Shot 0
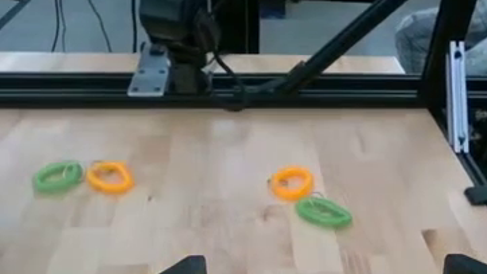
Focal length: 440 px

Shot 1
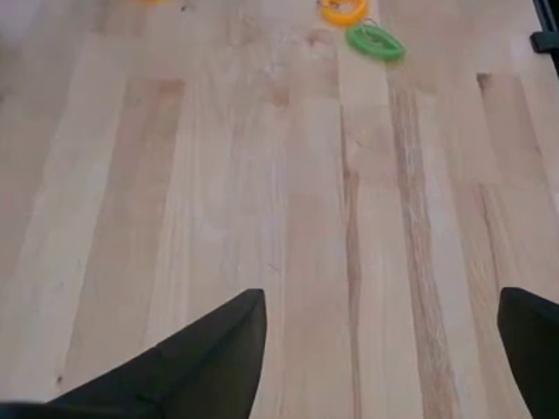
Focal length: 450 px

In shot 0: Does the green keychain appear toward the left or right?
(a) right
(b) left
a
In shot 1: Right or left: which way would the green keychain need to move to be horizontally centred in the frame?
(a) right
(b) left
b
